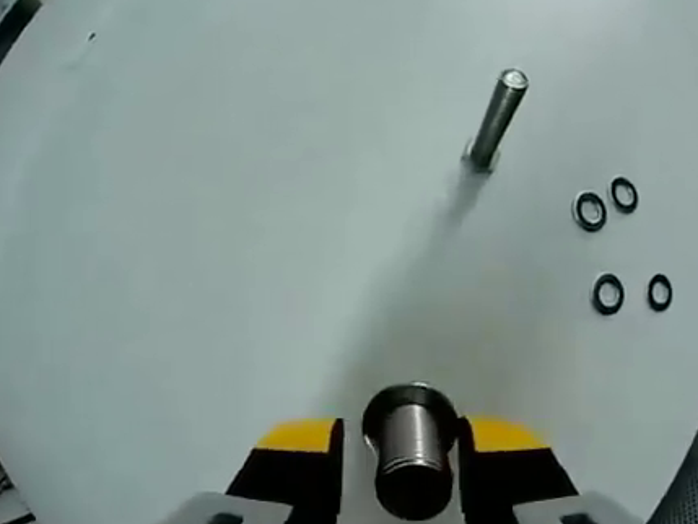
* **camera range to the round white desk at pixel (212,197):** 16.2 cm
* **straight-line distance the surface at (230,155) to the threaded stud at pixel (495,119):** 12.7 cm
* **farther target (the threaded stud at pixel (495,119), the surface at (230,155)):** The surface at (230,155)
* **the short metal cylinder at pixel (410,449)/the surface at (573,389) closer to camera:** The short metal cylinder at pixel (410,449)
